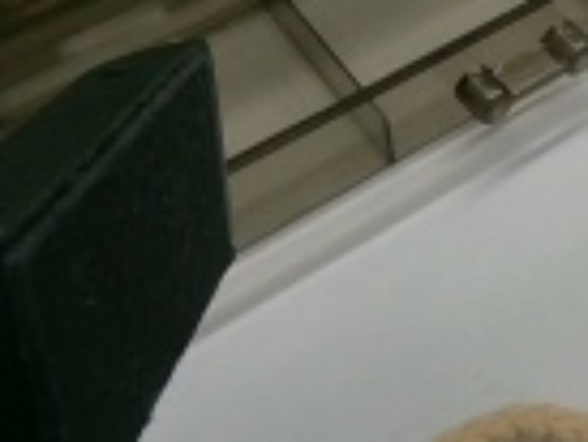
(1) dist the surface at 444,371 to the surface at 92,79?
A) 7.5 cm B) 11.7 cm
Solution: B
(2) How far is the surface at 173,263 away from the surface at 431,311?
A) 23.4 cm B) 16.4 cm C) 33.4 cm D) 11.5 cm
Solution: D
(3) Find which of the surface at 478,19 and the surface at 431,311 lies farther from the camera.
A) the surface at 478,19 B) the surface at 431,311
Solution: A
